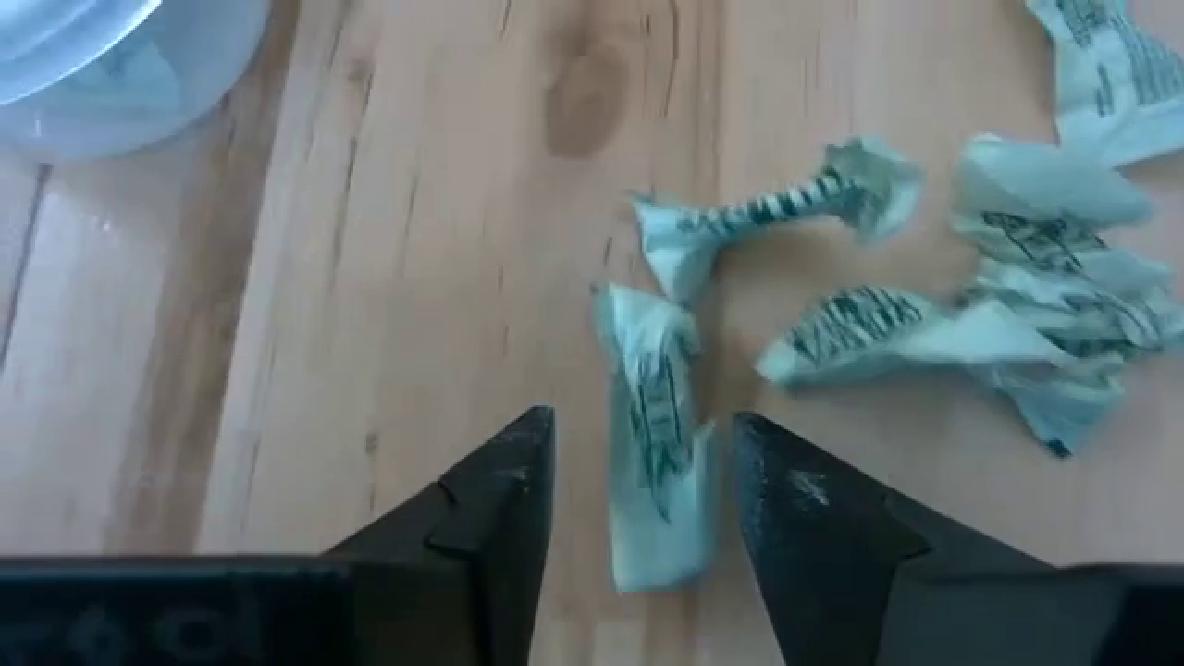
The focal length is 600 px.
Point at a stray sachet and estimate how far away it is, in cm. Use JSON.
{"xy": [864, 185], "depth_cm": 10.8}
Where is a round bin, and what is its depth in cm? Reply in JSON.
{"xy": [158, 80], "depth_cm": 12.1}
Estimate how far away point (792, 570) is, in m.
0.08
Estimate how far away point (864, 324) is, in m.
0.12
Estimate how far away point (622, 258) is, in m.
0.12
